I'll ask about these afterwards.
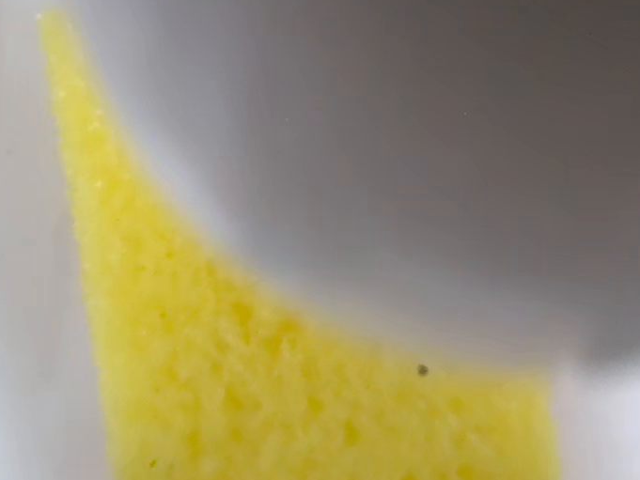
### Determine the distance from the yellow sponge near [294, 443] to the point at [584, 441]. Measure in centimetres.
5.7 cm.

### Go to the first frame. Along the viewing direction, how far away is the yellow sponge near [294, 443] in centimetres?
9.4 cm.

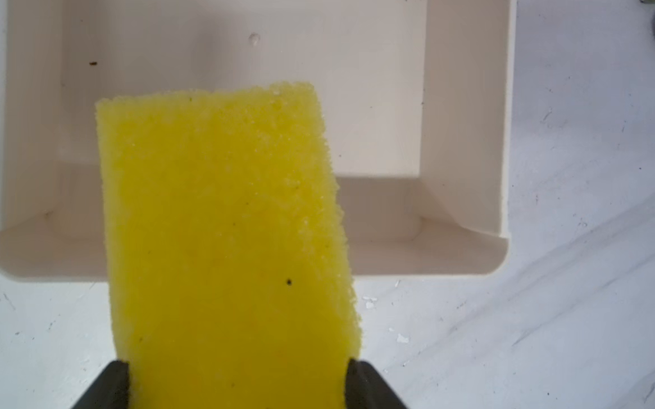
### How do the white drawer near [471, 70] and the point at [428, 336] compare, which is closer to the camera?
The white drawer near [471, 70].

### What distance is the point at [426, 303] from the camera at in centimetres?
32.1 cm.

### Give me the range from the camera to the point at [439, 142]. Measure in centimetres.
21.2 cm.

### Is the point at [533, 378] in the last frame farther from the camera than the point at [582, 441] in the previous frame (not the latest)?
Yes.

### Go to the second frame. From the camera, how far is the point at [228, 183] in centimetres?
9.8 cm.

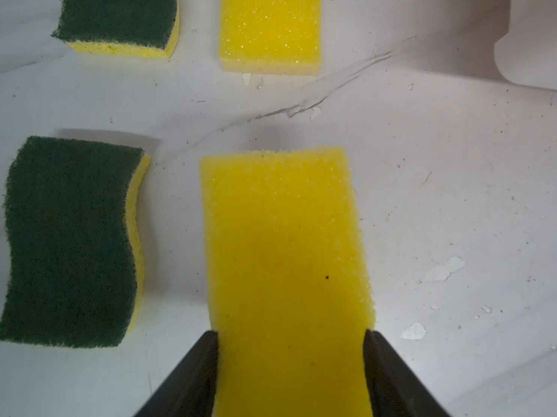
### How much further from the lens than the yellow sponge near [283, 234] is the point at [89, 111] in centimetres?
8.3 cm.

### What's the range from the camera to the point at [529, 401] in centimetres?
17.5 cm.

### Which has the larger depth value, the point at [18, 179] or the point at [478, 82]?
The point at [478, 82].

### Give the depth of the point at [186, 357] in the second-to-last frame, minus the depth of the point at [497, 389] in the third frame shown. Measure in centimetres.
-8.4 cm.

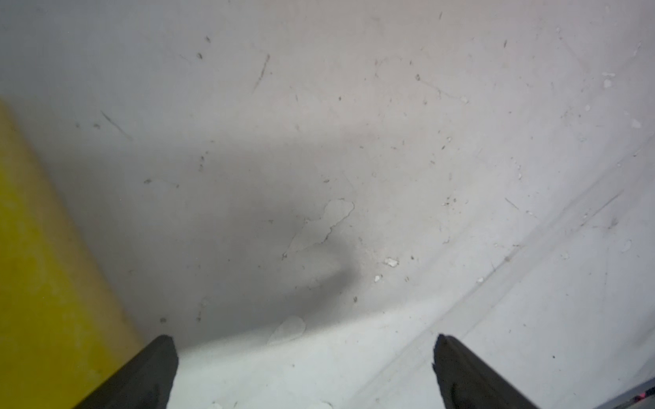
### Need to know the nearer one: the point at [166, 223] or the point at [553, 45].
The point at [166, 223].

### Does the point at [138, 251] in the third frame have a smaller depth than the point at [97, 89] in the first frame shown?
No.

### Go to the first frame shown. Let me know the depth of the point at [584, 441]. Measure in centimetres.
11.7 cm.

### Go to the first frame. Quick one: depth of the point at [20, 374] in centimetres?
11.6 cm.

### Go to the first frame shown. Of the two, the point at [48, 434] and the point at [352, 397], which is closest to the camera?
The point at [352, 397].

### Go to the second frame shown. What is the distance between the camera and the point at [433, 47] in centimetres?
21.2 cm.

